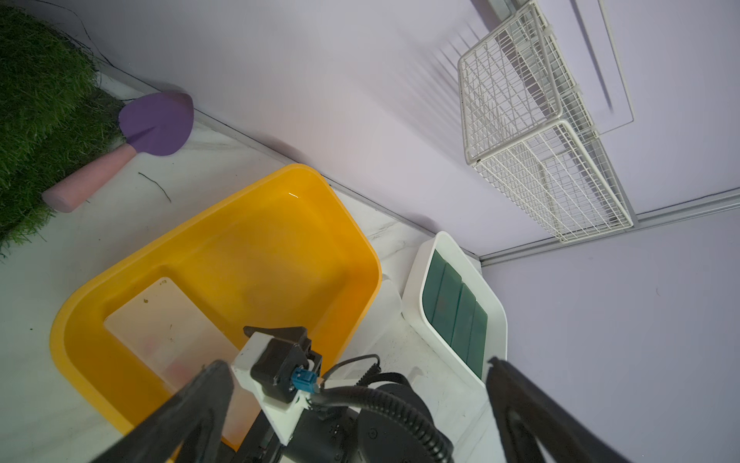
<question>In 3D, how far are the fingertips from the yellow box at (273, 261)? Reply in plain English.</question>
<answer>Distance from the claw tips to the yellow box at (273, 261) is estimated at 0.355 metres.</answer>
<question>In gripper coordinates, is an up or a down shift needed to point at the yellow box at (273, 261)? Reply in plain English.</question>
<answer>In gripper coordinates, pointing straight at the yellow box at (273, 261) requires the gripper to move down.</answer>
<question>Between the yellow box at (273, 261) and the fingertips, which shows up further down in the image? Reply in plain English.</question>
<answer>In the image, the fingertips appear further down.</answer>
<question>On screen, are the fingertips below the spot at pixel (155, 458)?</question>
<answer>No.</answer>
